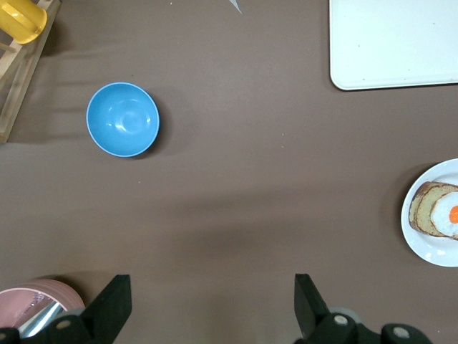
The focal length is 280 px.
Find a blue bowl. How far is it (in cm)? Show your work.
Pixel: (123, 119)
Opposite edges: (123, 82), (123, 157)
Apparent span = 157 - 82 = 75 px
Physical span ≈ 13.7 cm
Depth = focal length * physical span / apparent span = 280 * 13.7 / 75 = 51.1 cm
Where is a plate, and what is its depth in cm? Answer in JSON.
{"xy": [422, 243], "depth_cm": 56.2}
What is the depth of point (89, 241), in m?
0.60
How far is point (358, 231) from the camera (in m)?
0.58
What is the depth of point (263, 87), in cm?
54.4
